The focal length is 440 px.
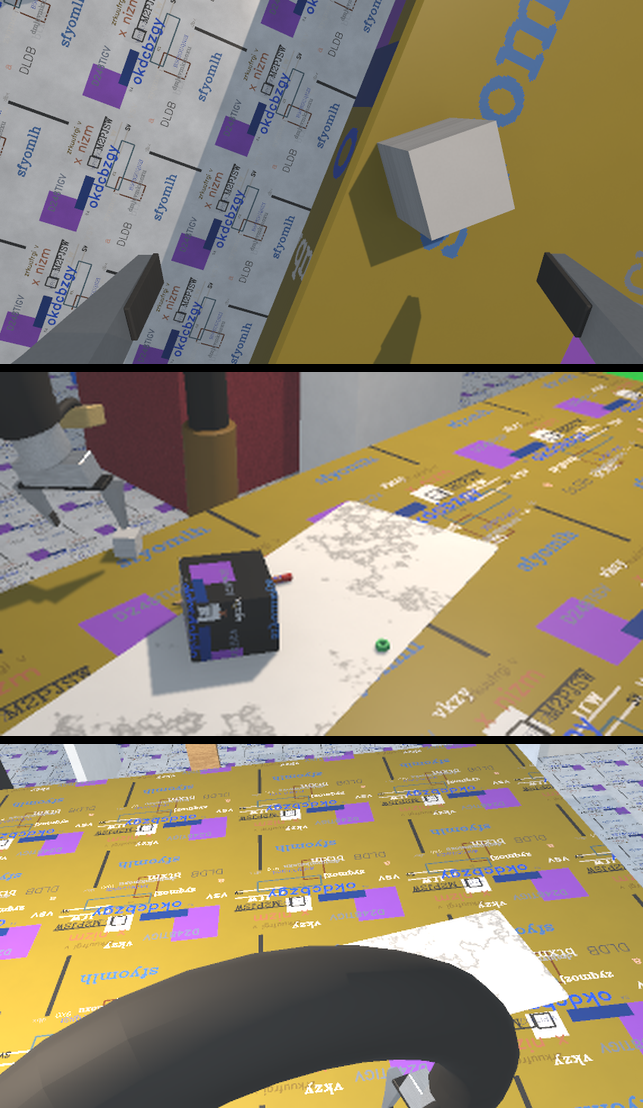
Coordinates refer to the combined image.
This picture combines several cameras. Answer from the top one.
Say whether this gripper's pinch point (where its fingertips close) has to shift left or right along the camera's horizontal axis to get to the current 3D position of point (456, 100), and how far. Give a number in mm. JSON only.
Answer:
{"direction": "right", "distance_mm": 38}

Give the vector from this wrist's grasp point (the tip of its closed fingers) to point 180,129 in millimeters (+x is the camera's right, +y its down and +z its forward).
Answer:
(-247, -110, 638)

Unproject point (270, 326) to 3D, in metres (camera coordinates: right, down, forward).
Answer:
(-0.020, 0.056, 0.170)

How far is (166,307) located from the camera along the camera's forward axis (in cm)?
79.7

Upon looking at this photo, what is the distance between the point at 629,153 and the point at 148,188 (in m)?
0.72

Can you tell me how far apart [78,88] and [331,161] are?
68.2 centimetres

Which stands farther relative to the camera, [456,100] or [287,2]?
[287,2]

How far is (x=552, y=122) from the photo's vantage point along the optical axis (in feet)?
0.52

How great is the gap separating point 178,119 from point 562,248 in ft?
2.23

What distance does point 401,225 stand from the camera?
154 millimetres

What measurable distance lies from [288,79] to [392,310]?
2.156 ft

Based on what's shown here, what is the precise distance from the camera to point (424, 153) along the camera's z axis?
0.12 meters

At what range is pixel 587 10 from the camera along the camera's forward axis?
15.4cm

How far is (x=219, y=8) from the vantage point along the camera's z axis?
2.394ft

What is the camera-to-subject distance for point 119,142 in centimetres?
73.4

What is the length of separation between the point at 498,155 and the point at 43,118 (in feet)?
2.52

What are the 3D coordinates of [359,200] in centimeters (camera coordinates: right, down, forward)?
(1.3, 0.6, 15.0)

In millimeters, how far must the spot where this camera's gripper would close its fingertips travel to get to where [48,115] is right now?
754

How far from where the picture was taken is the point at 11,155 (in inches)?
27.80

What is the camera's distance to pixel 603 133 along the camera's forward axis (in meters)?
0.16

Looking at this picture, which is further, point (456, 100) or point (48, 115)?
point (48, 115)

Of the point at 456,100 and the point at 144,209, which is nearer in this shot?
the point at 456,100

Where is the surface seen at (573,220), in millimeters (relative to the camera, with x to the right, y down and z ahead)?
(96, 15, 168)

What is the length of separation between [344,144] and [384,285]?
53mm
